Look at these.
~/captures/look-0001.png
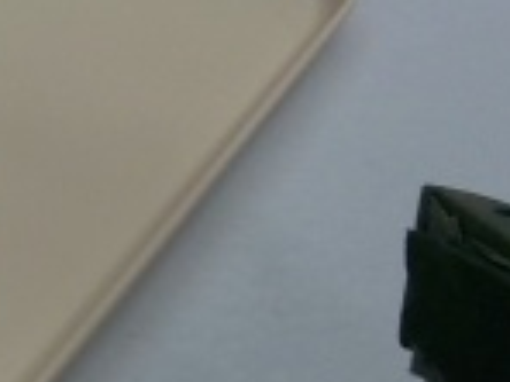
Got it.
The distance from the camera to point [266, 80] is 9.1 inches.
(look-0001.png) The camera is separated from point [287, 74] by 9.0 inches.
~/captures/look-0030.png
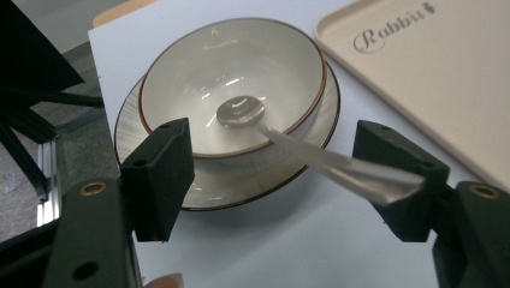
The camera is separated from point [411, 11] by 10.8 inches.
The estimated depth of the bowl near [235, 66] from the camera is 8.1 inches.
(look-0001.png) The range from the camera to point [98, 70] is 8.6 inches.
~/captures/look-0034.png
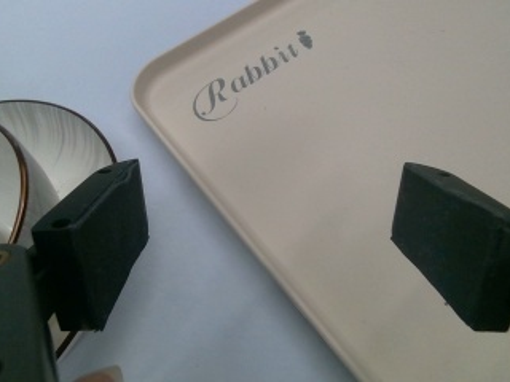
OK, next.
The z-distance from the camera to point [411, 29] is 9.3 inches.
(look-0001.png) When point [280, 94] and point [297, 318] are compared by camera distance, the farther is point [280, 94].
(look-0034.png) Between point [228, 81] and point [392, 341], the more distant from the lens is point [228, 81].
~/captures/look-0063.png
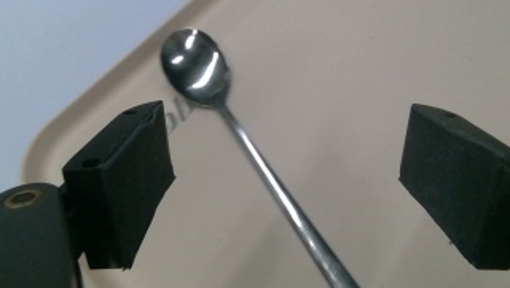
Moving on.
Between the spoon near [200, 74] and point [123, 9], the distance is 4.2 inches.
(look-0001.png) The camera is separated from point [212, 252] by 7.6 inches.
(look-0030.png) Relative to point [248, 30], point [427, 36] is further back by 2.3 inches.
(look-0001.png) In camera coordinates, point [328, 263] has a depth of 7.8 inches.
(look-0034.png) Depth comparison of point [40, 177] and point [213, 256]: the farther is point [213, 256].
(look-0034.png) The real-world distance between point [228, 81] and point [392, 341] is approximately 6.9 inches.
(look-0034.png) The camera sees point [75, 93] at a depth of 9.7 inches.
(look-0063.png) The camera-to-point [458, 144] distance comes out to 3.3 inches.
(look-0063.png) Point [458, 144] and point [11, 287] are 3.7 inches apart.
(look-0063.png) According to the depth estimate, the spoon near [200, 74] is 7.7 inches from the camera.
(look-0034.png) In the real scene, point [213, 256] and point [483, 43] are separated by 8.5 inches, point to point.
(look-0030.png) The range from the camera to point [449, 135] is 7.5 inches.
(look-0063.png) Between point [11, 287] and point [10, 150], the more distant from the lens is point [10, 150].
